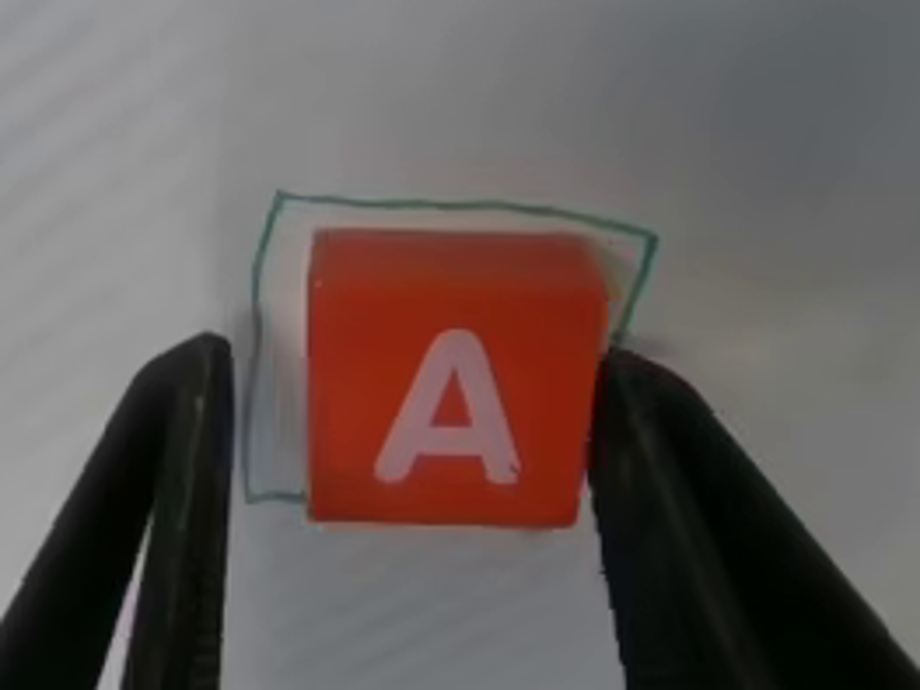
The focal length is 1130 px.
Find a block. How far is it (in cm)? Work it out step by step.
Position in the image: (456, 373)
Edge pixels: (450, 525), (460, 234)
Span in the image = sqrt((460 - 450)^2 + (525 - 234)^2) = 291 px
Real span: about 3.1 cm
Depth = focal length * real span / span in the image = 1130 * 3.1 / 291 = 12.0 cm
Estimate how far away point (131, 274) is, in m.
0.127
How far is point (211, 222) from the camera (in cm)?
12.4
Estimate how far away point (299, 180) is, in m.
0.121
